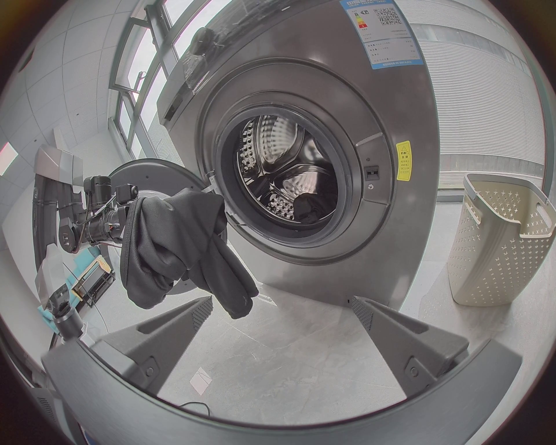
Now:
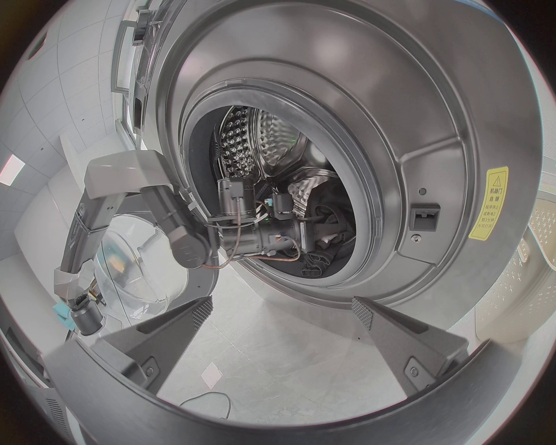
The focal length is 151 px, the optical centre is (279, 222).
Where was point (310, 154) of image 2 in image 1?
[303, 154]
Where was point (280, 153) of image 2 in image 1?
[278, 154]
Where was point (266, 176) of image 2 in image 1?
[265, 172]
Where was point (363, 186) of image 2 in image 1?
[339, 159]
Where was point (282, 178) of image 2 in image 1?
[279, 174]
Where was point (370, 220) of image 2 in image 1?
[344, 178]
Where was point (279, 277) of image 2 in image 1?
[281, 246]
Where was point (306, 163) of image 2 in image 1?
[299, 162]
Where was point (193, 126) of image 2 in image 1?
[236, 123]
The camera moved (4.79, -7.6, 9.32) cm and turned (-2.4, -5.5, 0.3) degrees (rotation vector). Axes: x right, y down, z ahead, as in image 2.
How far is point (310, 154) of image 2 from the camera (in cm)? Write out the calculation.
Match in image 1: (303, 154)
Lens distortion: small
With the camera's turn undone = (303, 154) rotated by (2.4, 5.5, -0.3) degrees = (318, 145)
Disparity in y = 145 − 154 = -9 px, too small to triangulate
Depth ≈ 40.3 cm
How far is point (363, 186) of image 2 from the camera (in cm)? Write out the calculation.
Match in image 1: (339, 159)
Lens distortion: too large to triangulate
Depth ≈ 9.9 cm
